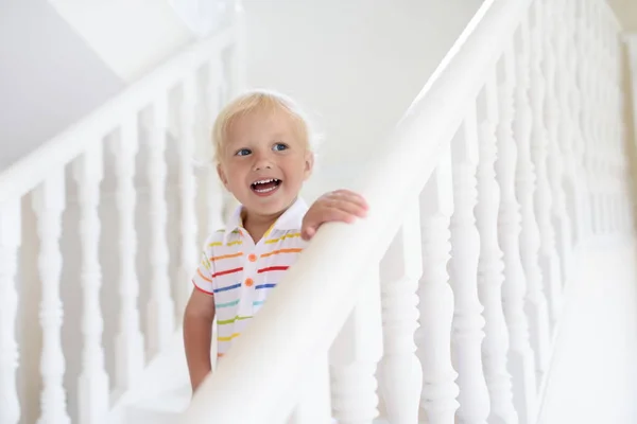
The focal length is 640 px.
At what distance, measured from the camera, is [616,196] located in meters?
1.94

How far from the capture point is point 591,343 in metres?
1.46

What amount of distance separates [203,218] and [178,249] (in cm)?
25

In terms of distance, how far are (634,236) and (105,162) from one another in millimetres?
1869

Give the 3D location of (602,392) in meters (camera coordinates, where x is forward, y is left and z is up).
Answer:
(1.49, -0.67, -0.42)

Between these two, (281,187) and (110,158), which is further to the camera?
(110,158)

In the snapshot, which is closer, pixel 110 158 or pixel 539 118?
pixel 539 118

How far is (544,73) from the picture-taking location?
4.67ft

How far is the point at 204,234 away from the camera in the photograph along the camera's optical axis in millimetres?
2264

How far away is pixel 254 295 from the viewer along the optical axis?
1125 millimetres

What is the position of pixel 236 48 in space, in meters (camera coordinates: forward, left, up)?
(2.35, 0.30, 0.61)

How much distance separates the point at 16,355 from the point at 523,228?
1208 millimetres

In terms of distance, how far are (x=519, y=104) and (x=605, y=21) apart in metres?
0.98

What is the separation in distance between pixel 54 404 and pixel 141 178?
1.12 meters

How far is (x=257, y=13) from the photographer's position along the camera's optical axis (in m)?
2.64

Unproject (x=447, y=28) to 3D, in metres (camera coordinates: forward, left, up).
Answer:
(2.40, -0.49, 0.70)

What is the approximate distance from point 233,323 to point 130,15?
1199 mm

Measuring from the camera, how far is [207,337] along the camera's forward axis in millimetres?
1232

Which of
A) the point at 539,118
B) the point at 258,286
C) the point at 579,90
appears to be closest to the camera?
the point at 258,286

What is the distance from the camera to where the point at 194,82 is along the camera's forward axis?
2.12 meters

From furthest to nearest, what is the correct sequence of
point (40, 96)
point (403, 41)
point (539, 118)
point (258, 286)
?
1. point (403, 41)
2. point (40, 96)
3. point (539, 118)
4. point (258, 286)

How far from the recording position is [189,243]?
202 centimetres

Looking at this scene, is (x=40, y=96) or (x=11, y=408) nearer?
(x=11, y=408)
